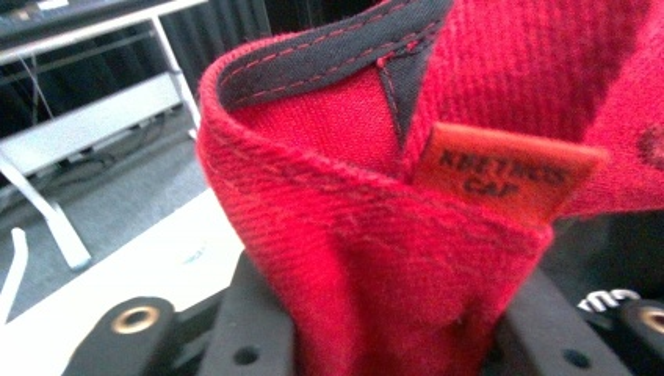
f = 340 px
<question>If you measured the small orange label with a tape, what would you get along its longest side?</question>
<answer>approximately 1 inch</answer>
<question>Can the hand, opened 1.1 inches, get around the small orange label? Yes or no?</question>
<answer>yes</answer>
